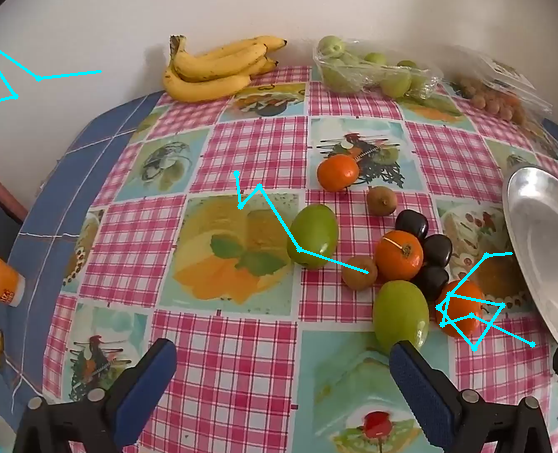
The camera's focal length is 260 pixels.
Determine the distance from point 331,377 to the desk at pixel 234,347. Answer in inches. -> 2.9 in
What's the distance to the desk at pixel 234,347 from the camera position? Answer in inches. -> 6.7 in
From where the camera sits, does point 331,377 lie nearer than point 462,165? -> yes
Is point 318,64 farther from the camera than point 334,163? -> yes
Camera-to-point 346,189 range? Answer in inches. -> 9.2 in
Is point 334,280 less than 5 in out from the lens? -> no
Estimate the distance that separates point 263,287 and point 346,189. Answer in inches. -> 4.7 in
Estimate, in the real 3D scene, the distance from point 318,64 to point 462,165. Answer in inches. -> 8.9 in
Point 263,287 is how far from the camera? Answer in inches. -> 7.6 in
